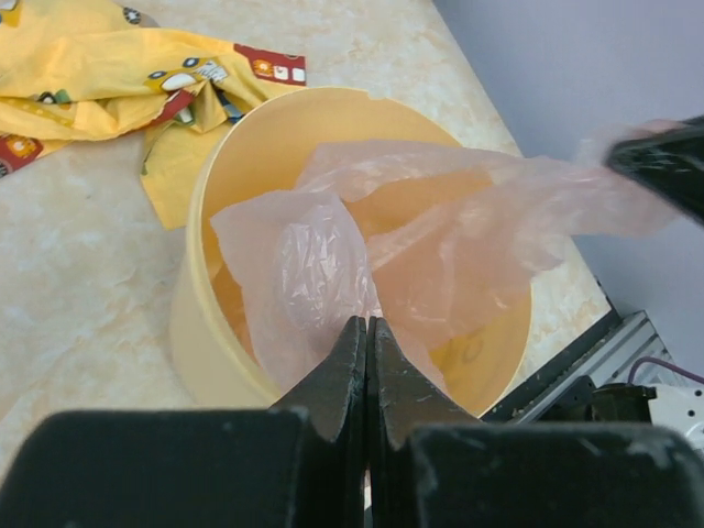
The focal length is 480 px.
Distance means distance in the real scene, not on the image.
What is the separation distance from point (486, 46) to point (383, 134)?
0.630m

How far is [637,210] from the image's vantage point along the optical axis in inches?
10.02

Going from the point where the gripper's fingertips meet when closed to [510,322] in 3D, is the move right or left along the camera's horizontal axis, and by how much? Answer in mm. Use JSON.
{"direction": "right", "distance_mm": 106}

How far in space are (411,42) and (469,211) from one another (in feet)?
1.966

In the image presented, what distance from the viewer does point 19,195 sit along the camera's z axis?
0.440 meters

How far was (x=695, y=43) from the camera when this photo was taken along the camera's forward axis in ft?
2.040

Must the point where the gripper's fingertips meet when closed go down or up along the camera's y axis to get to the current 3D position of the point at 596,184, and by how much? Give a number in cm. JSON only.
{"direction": "up", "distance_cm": 6.3}

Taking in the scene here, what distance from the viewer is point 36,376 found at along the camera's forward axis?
1.306 feet

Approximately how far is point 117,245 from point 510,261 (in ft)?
1.205

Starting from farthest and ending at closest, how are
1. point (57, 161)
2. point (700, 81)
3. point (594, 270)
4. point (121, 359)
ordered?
point (594, 270)
point (700, 81)
point (57, 161)
point (121, 359)

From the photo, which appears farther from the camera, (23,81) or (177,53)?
(177,53)

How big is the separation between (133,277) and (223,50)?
0.301 m

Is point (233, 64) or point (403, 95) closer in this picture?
point (233, 64)

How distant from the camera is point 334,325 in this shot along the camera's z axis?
162 mm

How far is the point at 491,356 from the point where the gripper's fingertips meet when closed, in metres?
0.201

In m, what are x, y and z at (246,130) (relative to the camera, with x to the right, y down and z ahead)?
(-0.062, -0.080, 0.286)

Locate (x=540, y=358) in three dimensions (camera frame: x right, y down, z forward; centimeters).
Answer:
(26.5, 13.2, 65.7)

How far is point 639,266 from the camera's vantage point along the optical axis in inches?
30.65

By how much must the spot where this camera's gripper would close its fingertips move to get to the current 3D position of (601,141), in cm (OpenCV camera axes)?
(13.1, -8.6, 10.5)

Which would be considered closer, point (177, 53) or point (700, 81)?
point (177, 53)

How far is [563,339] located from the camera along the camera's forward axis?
0.691m

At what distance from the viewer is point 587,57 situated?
2.413 feet

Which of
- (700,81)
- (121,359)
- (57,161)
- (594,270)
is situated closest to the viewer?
(121,359)

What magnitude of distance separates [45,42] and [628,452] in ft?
1.905

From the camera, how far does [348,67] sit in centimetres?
68.8

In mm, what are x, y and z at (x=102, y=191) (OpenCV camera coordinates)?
(-245, -71, 474)

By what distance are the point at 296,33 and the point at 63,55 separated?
312 millimetres
